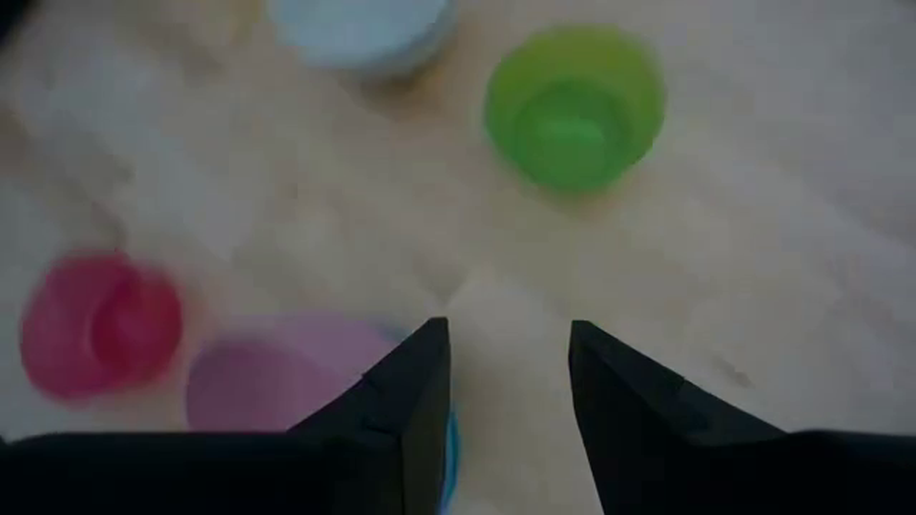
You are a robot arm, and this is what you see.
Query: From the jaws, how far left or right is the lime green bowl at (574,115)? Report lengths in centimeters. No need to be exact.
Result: I'd say 8 cm right.
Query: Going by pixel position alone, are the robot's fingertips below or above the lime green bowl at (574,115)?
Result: The robot's fingertips appear below the lime green bowl at (574,115) in the 2D image.
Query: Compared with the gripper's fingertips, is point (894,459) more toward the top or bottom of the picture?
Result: Point (894,459) is nearer the bottom of the picture than the gripper's fingertips.
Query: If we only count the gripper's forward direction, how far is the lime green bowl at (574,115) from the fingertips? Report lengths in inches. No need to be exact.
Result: 11 in ahead.
